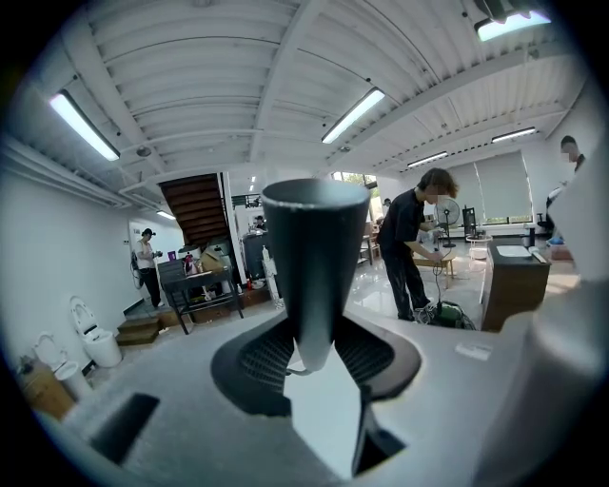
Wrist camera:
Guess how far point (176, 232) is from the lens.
about 443.4 cm
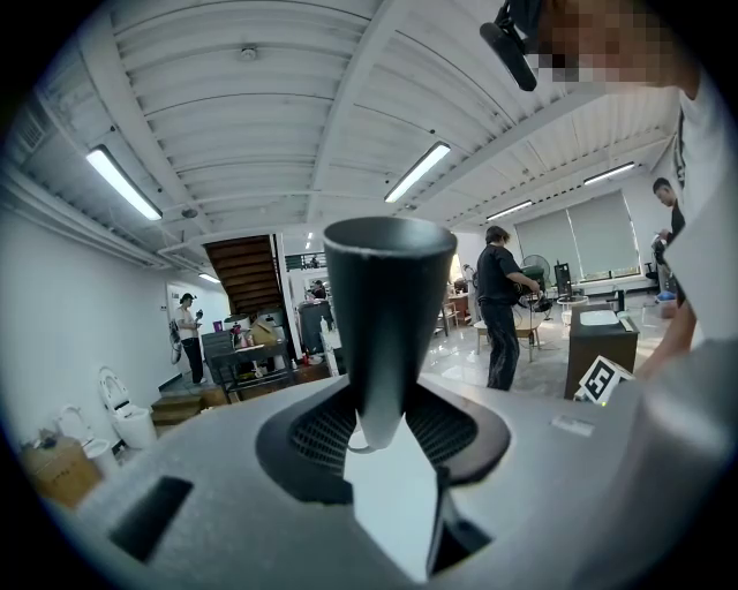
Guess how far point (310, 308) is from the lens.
about 294.4 cm
